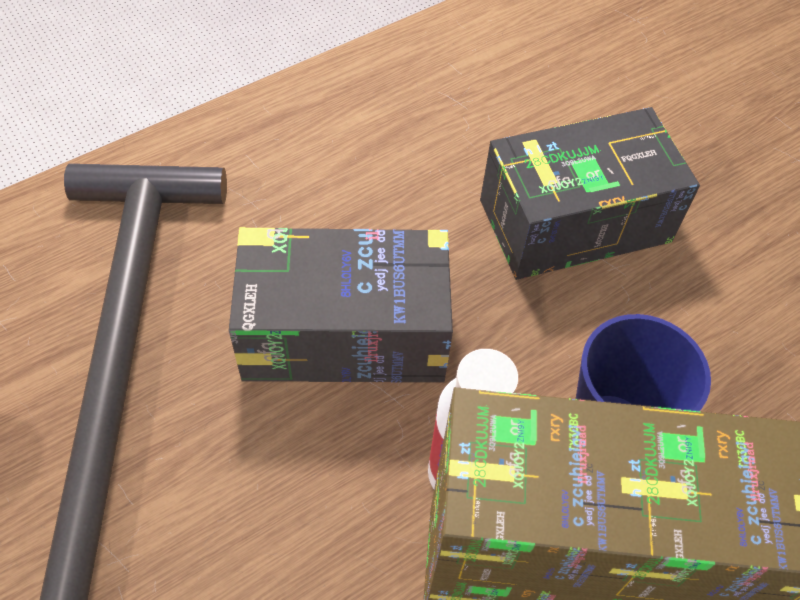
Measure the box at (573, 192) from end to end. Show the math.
Actual size ≈ 14.0 cm
Edges: (486, 214), (687, 166)
Size in pixels = √((687 - 486)² + (214 - 166)²) = 207 px
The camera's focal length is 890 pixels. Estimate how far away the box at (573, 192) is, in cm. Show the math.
Depth = focal length × actual size / size in pixels = 890 × 14.0 / 207 = 60.2 cm
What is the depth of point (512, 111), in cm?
71.2
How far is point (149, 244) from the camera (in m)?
0.608
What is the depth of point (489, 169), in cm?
62.3
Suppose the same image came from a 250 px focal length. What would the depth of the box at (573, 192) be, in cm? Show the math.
Depth = focal length × actual size / size in pixels = 250 × 14.0 / 207 = 16.9 cm
